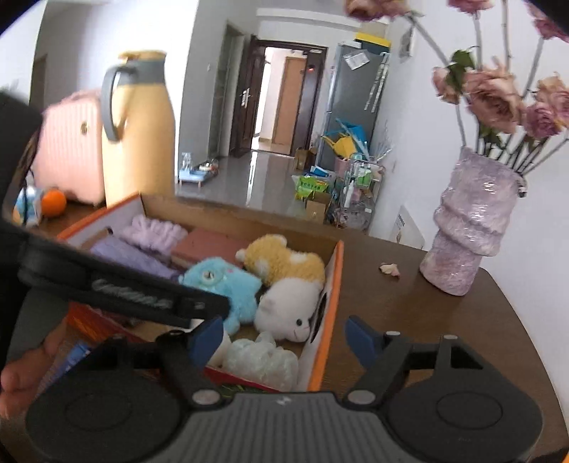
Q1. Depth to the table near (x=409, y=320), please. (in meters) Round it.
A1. 0.33 m

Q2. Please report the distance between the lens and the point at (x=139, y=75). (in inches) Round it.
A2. 12 in

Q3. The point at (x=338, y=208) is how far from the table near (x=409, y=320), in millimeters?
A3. 1850 mm

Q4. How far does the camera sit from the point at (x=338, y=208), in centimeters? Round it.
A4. 210 cm

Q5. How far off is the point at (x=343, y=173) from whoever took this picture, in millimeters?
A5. 2243 mm

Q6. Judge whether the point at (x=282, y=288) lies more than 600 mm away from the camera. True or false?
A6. false

